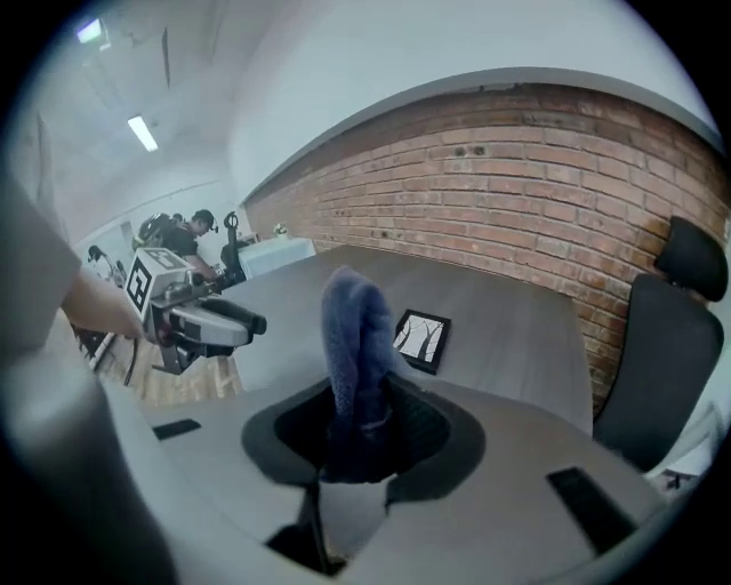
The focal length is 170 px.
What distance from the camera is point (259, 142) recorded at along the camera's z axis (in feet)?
4.12

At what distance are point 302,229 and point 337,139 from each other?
0.91m

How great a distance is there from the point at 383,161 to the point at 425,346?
824mm

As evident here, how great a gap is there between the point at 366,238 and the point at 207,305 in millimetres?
915

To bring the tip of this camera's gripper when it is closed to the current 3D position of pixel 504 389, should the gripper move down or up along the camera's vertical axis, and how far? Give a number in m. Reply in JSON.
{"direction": "down", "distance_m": 0.119}

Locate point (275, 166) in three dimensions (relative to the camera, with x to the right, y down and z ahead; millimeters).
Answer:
(-757, -1051, 1195)

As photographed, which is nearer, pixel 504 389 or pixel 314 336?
pixel 504 389

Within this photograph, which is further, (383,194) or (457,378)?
(383,194)

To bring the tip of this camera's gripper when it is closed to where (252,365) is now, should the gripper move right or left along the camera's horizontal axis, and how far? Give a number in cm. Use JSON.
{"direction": "left", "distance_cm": 24.1}

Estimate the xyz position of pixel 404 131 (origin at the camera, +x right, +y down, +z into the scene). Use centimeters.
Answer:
(17.2, -67.0, 57.4)

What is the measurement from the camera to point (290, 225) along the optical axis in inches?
67.66

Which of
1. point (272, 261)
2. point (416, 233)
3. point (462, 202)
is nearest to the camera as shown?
point (462, 202)

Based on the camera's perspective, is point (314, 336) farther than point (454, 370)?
Yes

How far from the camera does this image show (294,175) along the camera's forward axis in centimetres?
129.7

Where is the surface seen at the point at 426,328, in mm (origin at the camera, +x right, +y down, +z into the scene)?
(141, 89, 373)

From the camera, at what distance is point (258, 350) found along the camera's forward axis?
1.204ft

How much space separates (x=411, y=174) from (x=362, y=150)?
12.96 inches

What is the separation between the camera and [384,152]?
2.255ft

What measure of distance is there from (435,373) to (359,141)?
1.05m

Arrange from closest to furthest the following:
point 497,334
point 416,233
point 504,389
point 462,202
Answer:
point 504,389 → point 497,334 → point 462,202 → point 416,233

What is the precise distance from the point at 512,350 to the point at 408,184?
726 mm

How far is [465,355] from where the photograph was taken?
0.992 ft

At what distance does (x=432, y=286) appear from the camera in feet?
1.81

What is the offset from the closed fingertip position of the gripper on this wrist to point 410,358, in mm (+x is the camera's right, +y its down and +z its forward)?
(95, 78, 203)

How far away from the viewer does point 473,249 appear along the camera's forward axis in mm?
609

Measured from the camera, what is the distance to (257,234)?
296.2 centimetres

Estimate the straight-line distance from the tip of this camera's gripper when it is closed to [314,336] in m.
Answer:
0.32
